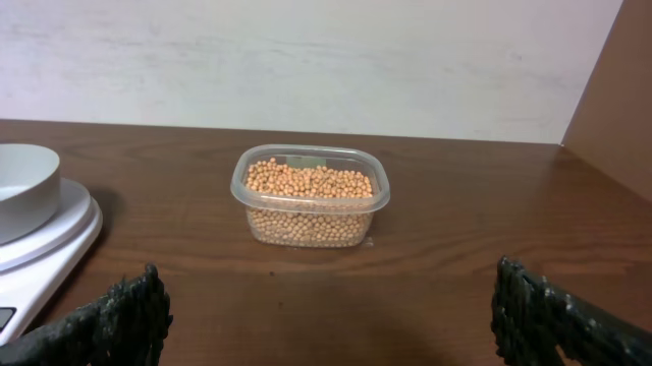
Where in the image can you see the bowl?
(25,187)

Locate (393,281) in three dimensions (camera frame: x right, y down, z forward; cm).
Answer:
(7.0, 9.8, 32.4)

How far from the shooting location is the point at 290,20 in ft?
1.723

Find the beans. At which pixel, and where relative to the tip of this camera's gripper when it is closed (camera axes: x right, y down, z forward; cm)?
[310,184], offset (-1.3, -3.1, 26.4)

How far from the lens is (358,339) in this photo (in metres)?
0.266

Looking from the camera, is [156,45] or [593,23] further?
[593,23]

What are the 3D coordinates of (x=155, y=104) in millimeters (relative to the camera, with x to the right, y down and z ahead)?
(-288, -133, 566)

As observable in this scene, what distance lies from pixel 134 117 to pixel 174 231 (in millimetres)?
319

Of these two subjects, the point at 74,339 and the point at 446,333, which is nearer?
the point at 74,339

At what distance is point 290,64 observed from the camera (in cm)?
55.9

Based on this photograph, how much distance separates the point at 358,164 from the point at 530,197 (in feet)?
0.933

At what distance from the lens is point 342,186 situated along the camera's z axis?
0.363m

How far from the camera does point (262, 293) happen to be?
0.978 ft

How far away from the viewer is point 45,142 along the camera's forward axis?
0.509 m

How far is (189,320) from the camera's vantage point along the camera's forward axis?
0.269 meters

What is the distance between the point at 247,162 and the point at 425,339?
0.244m

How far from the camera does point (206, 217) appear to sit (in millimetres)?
384

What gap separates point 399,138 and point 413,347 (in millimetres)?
442

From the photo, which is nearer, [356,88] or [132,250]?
[132,250]
